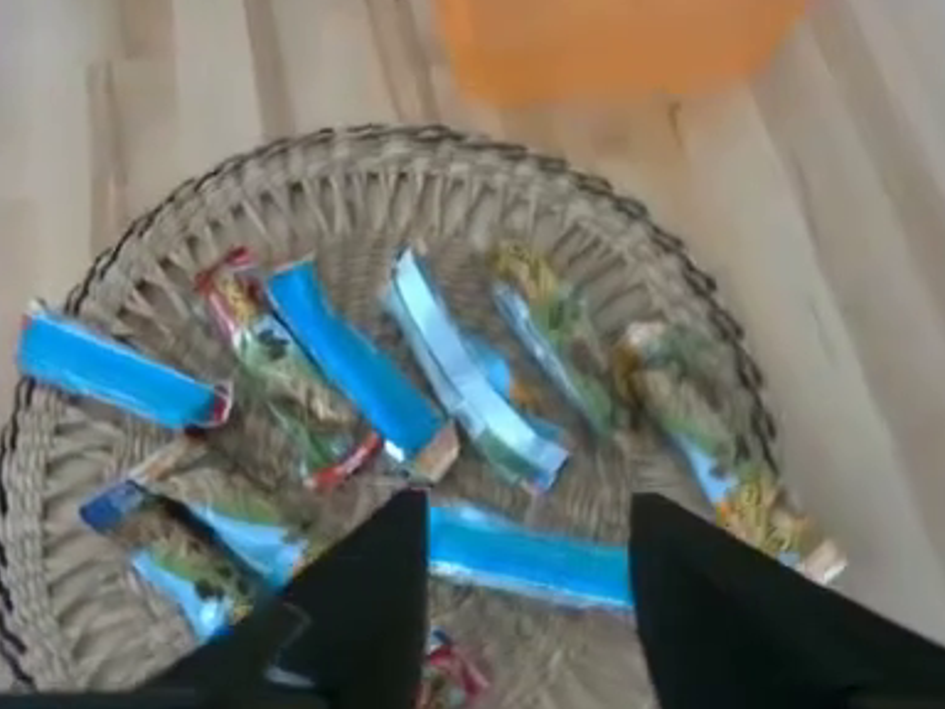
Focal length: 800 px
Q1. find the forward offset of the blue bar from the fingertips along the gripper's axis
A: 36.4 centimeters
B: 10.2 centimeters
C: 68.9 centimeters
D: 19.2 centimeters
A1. D

